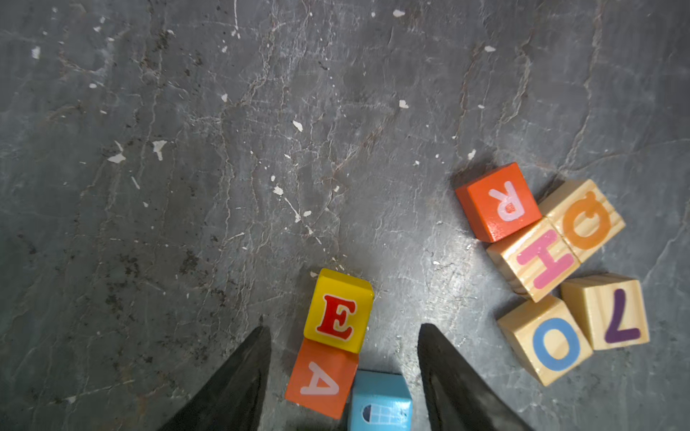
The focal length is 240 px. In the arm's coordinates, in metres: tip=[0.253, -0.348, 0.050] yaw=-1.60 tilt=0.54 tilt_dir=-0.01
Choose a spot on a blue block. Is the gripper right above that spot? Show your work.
Blue block: at (382, 398)
Spot straight below the gripper: (344, 327)
Gap right in the picture ≈ 0.018 m
Gap up in the picture ≈ -0.033 m
Picture right, in the arm's axes = (cos(yaw), sin(yaw)) = (cos(-1.60), sin(-1.60)) = (-0.029, -1.000)
Picture up, in the arm's axes = (-sin(yaw), cos(yaw)) = (1.000, -0.029)
Move = gap right × picture right + gap up × picture up = 0.018 × (-0.029, -1.000) + (-0.033) × (1.000, -0.029) = (-0.034, -0.017) m
Goal = tip + move = (0.253, -0.348) + (-0.034, -0.017) = (0.219, -0.365) m
Length of the move = √((-0.034)² + (-0.017)²) = 0.038 m
Lined up (within 0.02 m)? 0.038 ≥ 0.02, so no
